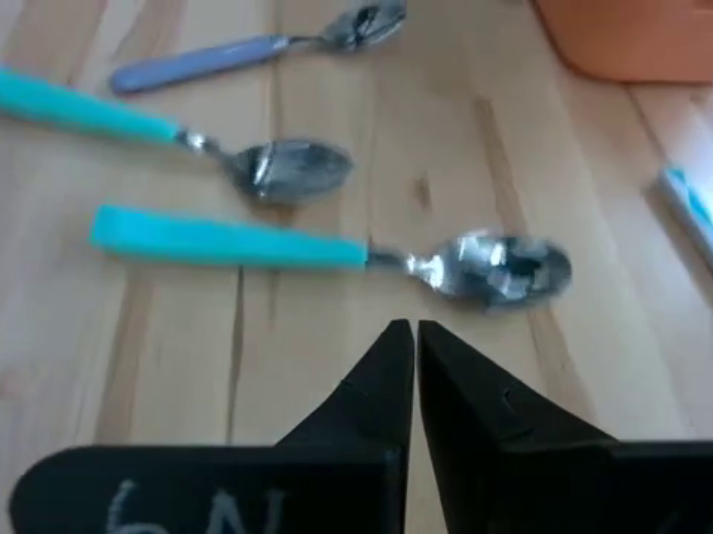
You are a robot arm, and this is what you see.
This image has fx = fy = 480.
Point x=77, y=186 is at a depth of 22 cm.
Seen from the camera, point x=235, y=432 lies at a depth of 17 cm.
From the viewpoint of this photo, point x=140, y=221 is 20 cm away.
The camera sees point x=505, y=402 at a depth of 7 cm.
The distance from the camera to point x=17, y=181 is 22 cm.
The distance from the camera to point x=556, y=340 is 20 cm.
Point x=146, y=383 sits 18 cm from the camera.
